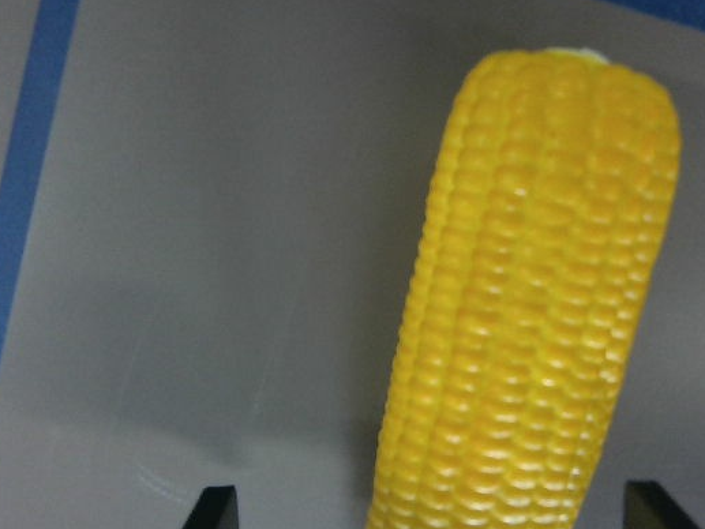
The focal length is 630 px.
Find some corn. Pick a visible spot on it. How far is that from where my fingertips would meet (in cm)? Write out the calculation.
Where the fingertips would meet: at (424, 498), depth ≈ 16.0 cm
Corn: at (552, 188), depth ≈ 11.5 cm
Forward = object depth - fingertip depth = 11.5 - 16.0 = -4.5 cm
Right of the fingertips ≈ 2.0 cm
Down from the fingertips ≈ -7.3 cm
Distance = sqrt(forward^2 + right^2 + down^2) = sqrt((-4.5)^2 + 2.0^2 + (-7.3)^2) = 8.8 cm
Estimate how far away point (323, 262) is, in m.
0.17
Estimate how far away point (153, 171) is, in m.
0.16
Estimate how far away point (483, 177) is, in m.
0.12
